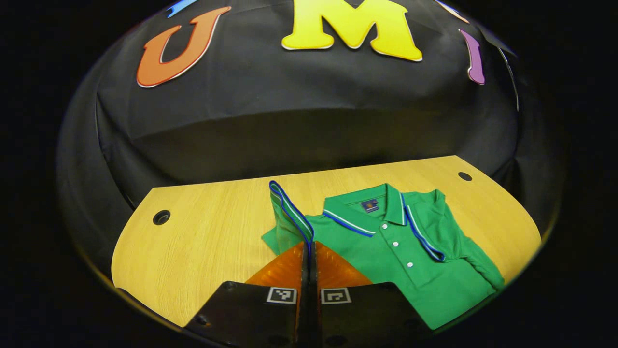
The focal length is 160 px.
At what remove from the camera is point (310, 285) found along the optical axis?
73 mm

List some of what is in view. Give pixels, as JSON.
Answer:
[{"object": "light wooden desk", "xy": [203, 247]}]

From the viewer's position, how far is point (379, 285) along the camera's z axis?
0.194 feet

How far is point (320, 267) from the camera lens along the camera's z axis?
0.096m

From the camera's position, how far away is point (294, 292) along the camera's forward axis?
6.1 centimetres

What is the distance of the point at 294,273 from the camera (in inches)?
3.42

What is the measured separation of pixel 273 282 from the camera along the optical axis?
0.074m

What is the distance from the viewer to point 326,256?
11.2 cm
